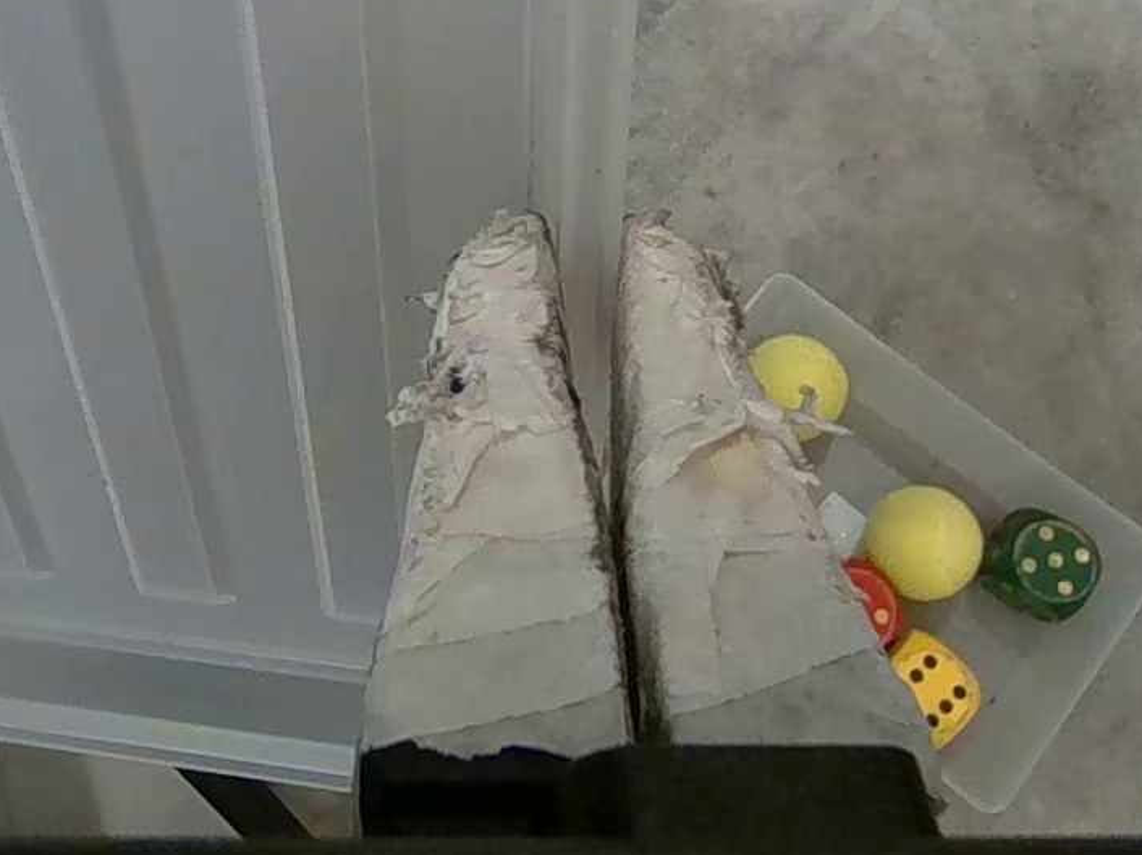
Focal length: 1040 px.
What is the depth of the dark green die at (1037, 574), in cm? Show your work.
True span ≈ 5.8 cm
Opposite edges: (1022, 612), (1061, 518)
Span in pixels = √((1061 − 1022)² + (612 − 518)²) = 102 px
Distance = focal length × true span ÷ span in pixels = 1040 × 5.8 ÷ 102 = 59.1 cm
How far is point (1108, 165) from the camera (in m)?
0.712
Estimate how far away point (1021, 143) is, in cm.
72.2
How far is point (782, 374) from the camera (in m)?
0.614
